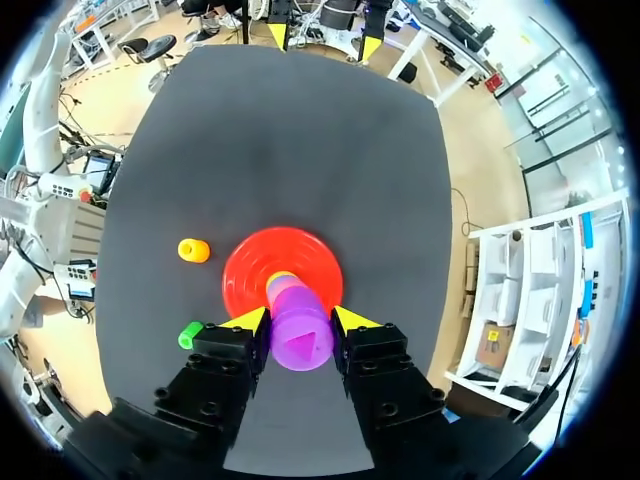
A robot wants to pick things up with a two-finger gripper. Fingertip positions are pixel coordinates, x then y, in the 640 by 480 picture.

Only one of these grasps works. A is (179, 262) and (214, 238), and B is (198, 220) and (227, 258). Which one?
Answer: A

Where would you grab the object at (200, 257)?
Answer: [[195, 269], [199, 233]]

